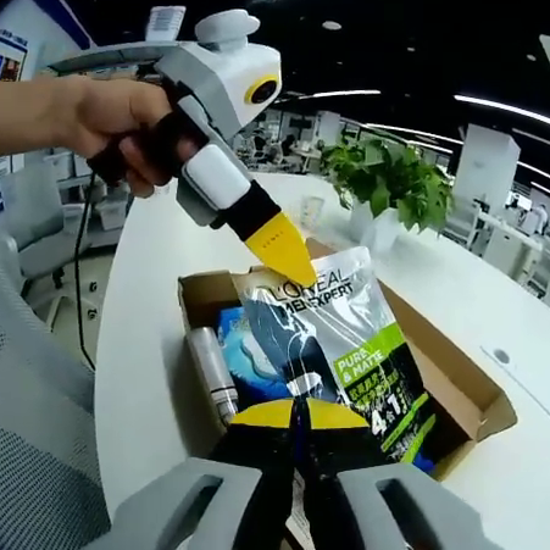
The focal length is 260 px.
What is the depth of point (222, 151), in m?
0.109
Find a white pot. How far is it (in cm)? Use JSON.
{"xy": [377, 233], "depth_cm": 65.4}
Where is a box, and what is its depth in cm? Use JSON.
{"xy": [475, 409], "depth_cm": 23.3}
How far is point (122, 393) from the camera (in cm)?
21.1
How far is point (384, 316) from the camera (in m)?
0.167
